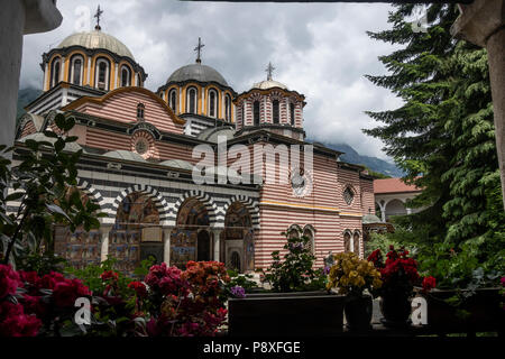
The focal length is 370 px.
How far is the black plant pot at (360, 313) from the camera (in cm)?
255.3
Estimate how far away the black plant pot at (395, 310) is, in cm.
262.9
